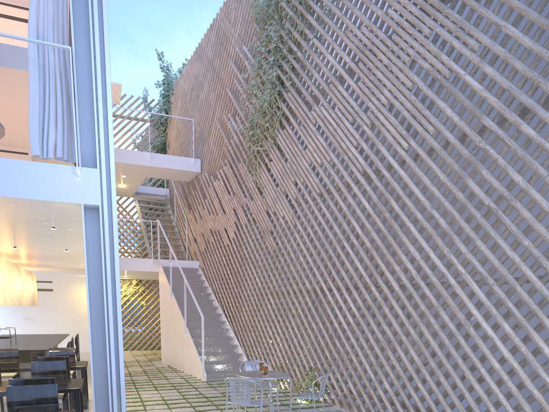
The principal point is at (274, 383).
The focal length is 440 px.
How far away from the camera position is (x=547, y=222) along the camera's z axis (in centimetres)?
308

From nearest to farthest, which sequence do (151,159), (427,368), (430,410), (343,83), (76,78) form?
1. (76,78)
2. (430,410)
3. (343,83)
4. (427,368)
5. (151,159)

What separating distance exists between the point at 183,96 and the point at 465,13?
4.23 metres

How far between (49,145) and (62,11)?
0.61 m

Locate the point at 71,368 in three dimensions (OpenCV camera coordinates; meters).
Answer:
(-1.46, -0.10, 3.16)

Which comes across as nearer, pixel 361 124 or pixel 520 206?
pixel 520 206

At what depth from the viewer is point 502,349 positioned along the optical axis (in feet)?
7.10

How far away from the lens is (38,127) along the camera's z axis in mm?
2071

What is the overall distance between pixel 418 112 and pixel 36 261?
4104mm

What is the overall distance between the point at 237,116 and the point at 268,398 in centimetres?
331

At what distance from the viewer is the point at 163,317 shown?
5.90 metres

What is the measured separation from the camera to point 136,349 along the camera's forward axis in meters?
7.84

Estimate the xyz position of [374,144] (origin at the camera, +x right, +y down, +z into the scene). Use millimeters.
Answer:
(674, -1610, 2975)

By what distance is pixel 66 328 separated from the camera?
23.8 feet

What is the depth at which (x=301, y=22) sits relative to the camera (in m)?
3.53

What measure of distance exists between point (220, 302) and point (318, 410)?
2.74 meters

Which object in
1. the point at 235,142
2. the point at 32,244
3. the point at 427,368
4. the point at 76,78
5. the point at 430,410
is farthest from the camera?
the point at 235,142

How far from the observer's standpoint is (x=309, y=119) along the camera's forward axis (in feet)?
11.6

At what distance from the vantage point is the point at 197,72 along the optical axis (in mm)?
5881

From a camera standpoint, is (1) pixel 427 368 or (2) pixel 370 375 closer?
(2) pixel 370 375

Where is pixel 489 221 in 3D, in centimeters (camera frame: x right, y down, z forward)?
(172, -130, 353)

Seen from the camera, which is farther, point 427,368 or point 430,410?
point 427,368

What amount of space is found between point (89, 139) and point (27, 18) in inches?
149
